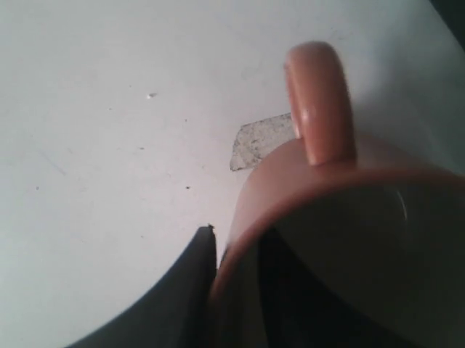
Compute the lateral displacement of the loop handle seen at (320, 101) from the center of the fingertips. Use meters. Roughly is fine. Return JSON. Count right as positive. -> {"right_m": 0.02}
